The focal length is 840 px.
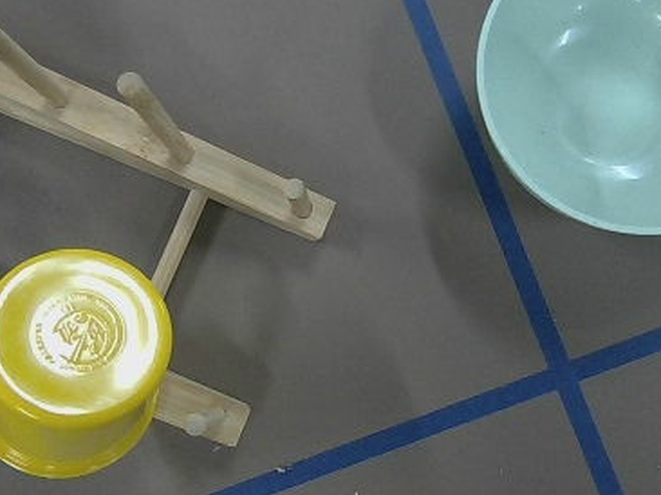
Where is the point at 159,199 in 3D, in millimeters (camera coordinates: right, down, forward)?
(-82, -23, 402)

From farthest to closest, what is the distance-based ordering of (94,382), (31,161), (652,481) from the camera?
(31,161), (652,481), (94,382)

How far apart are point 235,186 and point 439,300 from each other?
10.8 cm

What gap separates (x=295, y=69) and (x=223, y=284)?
4.32 inches

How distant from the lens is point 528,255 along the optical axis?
391 millimetres

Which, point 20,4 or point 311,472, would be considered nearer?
point 311,472

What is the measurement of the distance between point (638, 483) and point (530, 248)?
4.56 inches

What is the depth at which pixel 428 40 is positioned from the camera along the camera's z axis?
0.406m

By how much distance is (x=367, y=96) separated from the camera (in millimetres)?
404

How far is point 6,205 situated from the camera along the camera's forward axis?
0.405 meters

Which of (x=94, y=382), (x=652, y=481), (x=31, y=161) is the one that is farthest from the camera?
(x=31, y=161)

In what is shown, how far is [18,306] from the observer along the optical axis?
28.8 centimetres

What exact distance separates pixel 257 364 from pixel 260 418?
25mm

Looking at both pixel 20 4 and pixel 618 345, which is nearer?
pixel 618 345

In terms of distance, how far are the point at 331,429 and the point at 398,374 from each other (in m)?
0.040

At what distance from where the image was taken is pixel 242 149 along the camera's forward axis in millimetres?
403

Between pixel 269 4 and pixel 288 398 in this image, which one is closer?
pixel 288 398

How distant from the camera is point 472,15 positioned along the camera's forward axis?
407mm

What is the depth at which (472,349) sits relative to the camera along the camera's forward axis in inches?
15.24

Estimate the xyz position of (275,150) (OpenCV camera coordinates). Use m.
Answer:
(-0.026, -0.046, 0.402)

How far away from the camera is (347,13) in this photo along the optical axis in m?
0.410

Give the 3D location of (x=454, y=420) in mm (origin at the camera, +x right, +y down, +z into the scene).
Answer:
(57, 79, 383)

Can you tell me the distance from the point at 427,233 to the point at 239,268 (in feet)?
0.296
